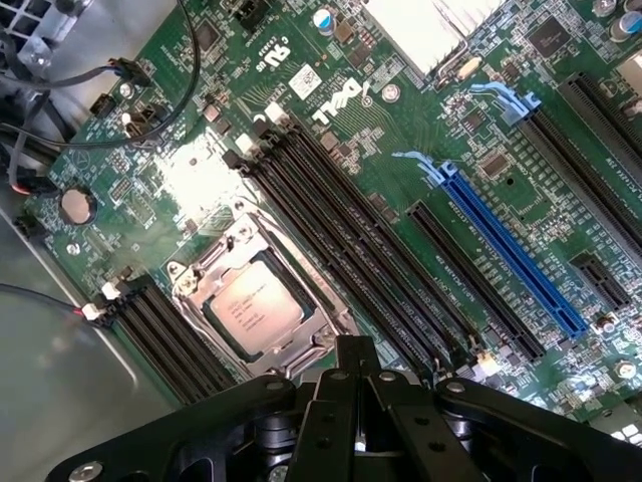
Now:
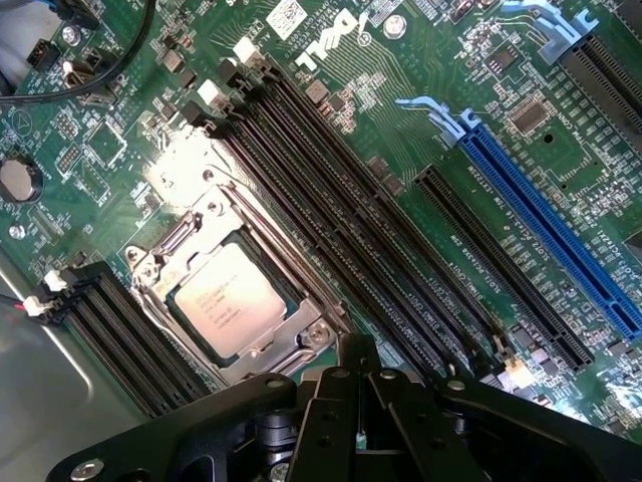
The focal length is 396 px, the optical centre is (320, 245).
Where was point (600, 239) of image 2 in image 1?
[550, 259]
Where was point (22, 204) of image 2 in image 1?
[79, 226]
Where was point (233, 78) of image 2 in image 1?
[264, 133]
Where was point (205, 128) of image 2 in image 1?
[240, 170]
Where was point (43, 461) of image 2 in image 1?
[105, 438]
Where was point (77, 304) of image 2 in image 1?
[125, 310]
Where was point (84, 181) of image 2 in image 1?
[133, 207]
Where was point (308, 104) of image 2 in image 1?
[322, 151]
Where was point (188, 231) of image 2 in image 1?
[221, 250]
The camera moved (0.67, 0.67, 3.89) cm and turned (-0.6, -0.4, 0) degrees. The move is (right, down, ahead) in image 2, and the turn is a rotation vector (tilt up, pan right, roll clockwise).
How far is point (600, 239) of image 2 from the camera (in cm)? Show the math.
In image 1: (550, 259)
Lens distortion: small
With the camera's turn undone = (550, 259) rotated by (0.6, 0.4, 0) degrees = (554, 255)
Shift in x = 554 - 600 = -46 px
Pixels from centre = 554 - 320 = 234 px
Depth = (focal length * move right - pixels from centre * move ahead) / shift = (396 * 0.67 - 234 * 3.89) / (-46) = (265.32 - 910.26) / (-46) = -644.94 / (-46) = 14.0 cm
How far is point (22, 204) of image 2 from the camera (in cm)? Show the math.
In image 1: (79, 226)
Lens distortion: small
With the camera's turn undone = (79, 226) rotated by (0.6, 0.4, 0) degrees = (83, 222)
Shift in x = 83 - 22 = 61 px
Pixels from centre = 83 - 320 = -237 px
Depth = (focal length * move right - pixels from centre * move ahead) / shift = (396 * 0.67 - (-237) * 3.89) / 61 = (265.32 - (-921.93)) / 61 = 1187.25 / 61 = 19.5 cm
